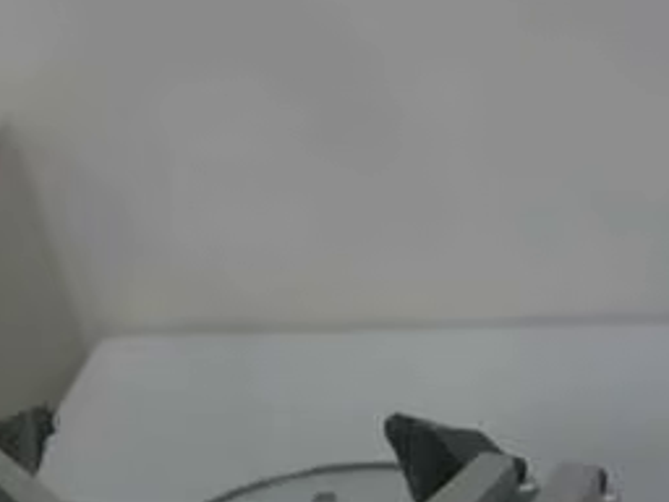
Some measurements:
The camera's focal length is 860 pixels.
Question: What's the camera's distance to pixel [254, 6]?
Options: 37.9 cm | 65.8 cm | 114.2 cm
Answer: 65.8 cm

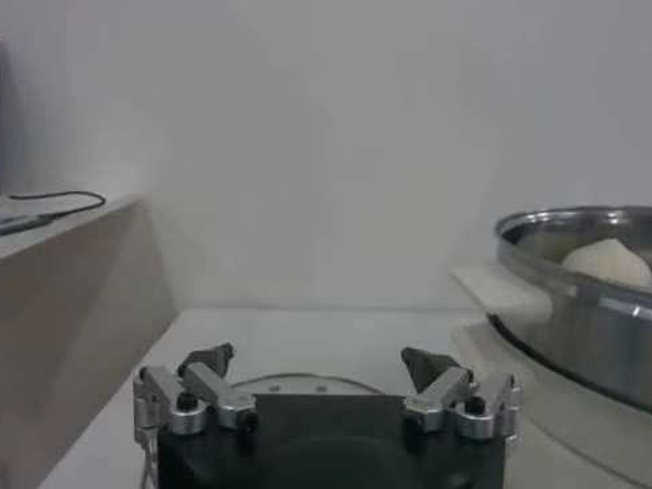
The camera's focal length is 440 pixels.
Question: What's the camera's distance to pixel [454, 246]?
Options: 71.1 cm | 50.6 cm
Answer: 71.1 cm

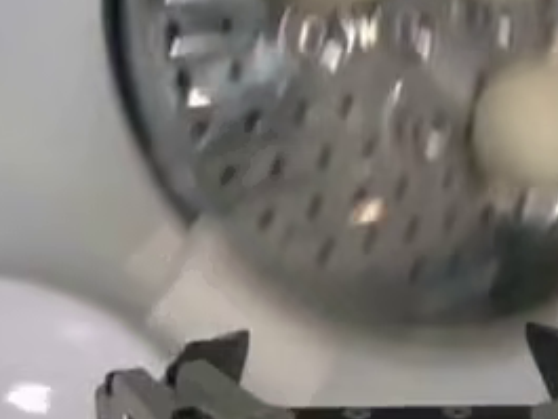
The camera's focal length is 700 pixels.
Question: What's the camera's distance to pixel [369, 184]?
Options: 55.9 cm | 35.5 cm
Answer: 35.5 cm

